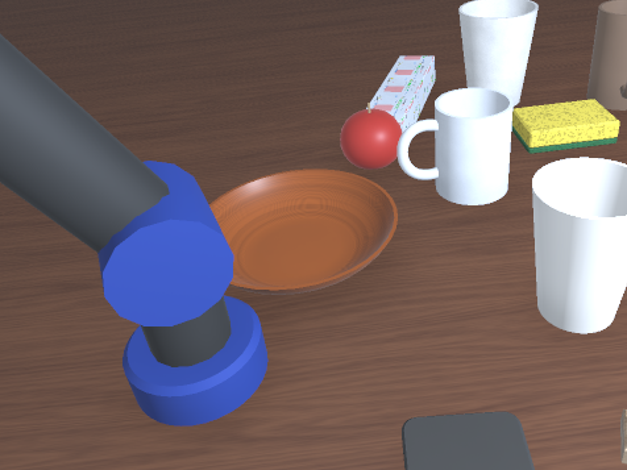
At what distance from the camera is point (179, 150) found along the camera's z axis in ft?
2.26

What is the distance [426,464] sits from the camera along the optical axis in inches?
12.66

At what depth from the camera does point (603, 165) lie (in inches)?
14.75

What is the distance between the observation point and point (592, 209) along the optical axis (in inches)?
15.46

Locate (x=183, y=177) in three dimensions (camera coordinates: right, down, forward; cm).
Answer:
(-7.6, -3.5, 35.3)

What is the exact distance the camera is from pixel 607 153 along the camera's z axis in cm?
57.0

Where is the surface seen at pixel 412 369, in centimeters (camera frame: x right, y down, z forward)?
(6.5, 8.7, 38.5)

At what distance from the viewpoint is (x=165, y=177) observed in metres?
0.34

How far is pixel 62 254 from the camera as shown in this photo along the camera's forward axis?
545 mm

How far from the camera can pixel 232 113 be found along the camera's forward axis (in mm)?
760

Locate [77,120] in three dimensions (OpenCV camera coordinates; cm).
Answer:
(-11.0, -5.4, 28.1)

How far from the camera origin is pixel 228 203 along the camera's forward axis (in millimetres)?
530
